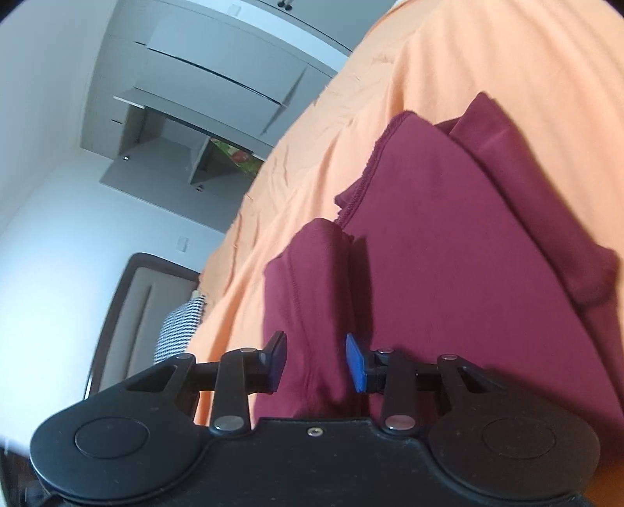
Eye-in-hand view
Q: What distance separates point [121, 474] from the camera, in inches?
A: 1.5
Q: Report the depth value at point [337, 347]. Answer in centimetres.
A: 13.1
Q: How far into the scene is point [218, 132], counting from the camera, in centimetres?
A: 203.3
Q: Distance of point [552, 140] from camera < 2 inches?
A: no
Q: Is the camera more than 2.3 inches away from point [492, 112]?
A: yes
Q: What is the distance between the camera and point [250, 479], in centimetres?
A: 4.4
